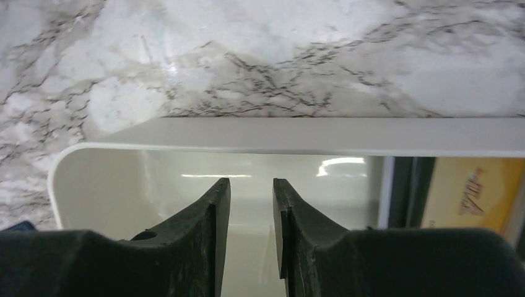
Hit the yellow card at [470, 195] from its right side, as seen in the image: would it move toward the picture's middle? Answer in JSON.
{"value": "yes"}
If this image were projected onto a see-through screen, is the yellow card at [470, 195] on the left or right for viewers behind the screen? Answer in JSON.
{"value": "left"}
